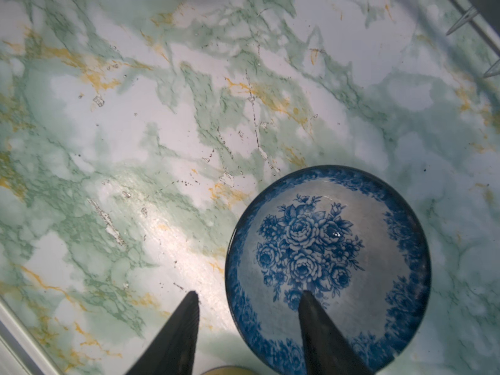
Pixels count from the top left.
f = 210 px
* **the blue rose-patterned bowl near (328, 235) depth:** 6.5 in
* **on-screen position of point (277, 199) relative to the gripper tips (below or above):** above
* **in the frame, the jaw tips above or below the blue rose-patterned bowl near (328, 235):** below
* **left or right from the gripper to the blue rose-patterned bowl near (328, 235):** right
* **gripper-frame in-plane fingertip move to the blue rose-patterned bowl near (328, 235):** 2.6 in right and 0.8 in down
